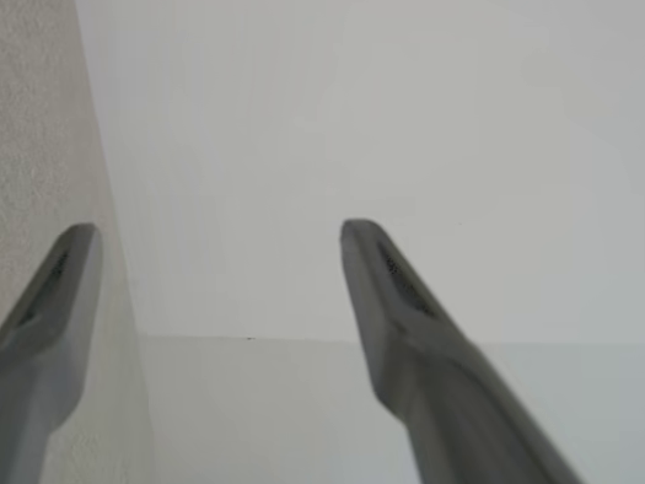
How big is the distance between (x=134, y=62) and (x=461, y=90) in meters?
0.322

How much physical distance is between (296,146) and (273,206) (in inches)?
3.53

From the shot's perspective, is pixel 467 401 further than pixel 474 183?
No

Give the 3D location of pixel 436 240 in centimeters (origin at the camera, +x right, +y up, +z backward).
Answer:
(12.9, 0.5, -72.9)

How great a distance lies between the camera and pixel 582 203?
691 mm

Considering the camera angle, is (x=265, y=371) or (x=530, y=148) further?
(x=265, y=371)

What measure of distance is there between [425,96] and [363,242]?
53.5cm

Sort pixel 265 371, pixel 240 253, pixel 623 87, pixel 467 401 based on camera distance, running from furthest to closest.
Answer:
1. pixel 265 371
2. pixel 240 253
3. pixel 623 87
4. pixel 467 401

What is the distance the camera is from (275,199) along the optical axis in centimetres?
68.8

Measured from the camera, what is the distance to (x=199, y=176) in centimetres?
66.3

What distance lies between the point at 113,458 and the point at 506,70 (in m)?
0.470

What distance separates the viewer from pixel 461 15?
544 mm

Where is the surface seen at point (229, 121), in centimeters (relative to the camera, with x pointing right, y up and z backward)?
(-9.6, 12.5, -61.2)

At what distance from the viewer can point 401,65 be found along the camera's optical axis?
0.576 m

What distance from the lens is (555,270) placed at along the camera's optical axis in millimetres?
758

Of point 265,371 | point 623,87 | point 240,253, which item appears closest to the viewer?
point 623,87

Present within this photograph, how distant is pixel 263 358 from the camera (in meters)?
0.953

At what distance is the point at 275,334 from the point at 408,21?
0.472 meters

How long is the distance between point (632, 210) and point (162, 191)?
510 millimetres

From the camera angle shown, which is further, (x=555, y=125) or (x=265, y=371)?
(x=265, y=371)

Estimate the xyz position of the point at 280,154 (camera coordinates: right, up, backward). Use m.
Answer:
(-0.044, 0.094, -0.643)

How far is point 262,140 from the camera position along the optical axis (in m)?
0.631

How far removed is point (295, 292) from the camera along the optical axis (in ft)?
2.630
